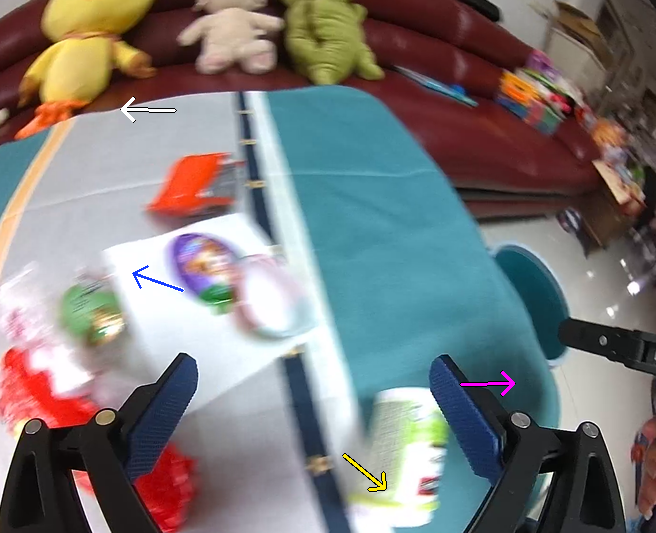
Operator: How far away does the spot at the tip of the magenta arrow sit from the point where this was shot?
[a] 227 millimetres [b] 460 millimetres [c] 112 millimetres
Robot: a
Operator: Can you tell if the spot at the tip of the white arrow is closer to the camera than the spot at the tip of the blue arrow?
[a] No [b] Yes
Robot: a
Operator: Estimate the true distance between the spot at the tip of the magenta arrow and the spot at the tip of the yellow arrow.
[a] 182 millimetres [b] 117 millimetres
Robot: a
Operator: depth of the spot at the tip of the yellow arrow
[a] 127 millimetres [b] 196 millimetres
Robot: a
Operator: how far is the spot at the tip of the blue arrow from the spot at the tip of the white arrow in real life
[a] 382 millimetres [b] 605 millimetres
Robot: a
